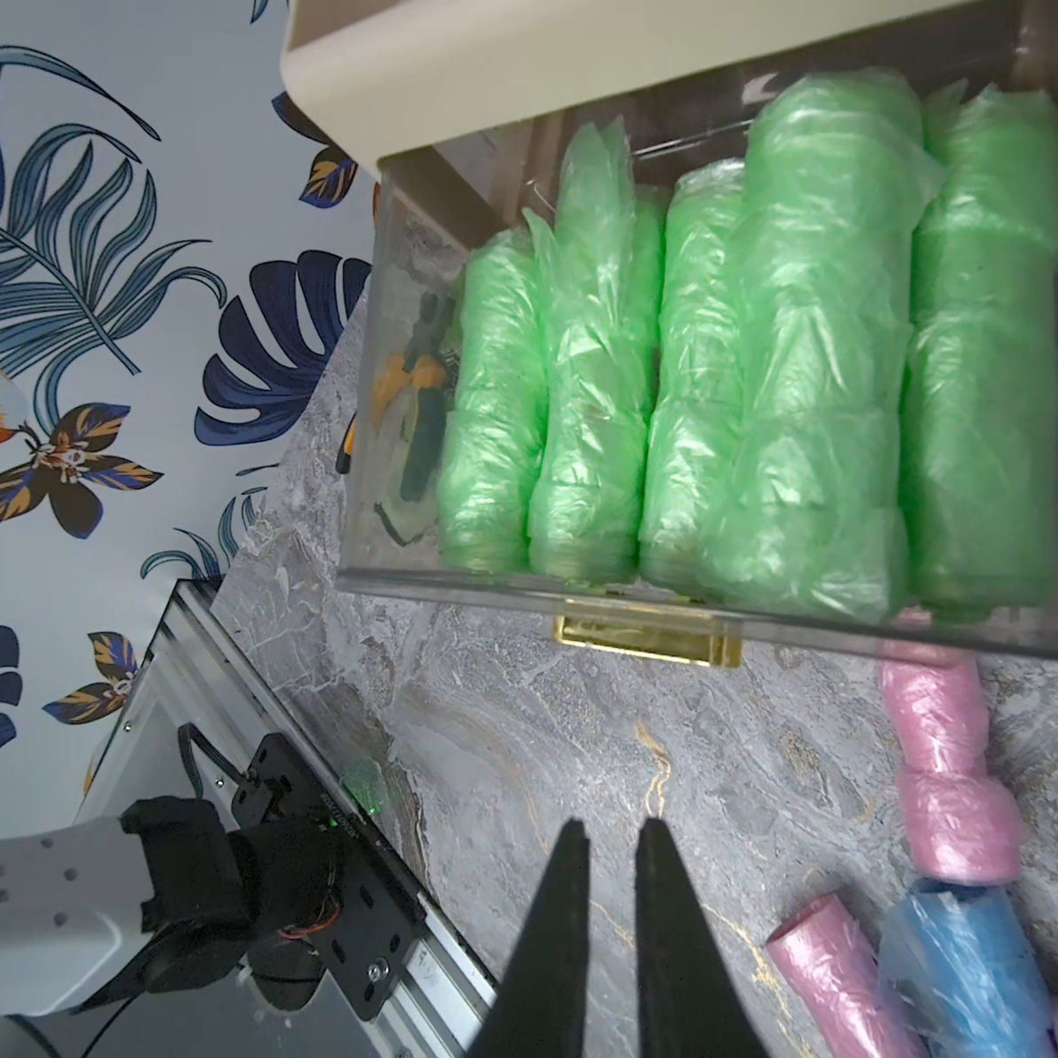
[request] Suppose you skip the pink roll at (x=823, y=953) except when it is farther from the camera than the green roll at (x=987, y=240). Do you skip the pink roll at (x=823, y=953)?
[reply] no
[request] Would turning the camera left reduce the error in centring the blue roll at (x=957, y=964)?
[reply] no
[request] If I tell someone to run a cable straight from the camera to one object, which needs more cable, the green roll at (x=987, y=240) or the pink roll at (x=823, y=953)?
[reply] the pink roll
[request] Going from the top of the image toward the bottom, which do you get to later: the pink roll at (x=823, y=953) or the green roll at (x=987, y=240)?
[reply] the pink roll
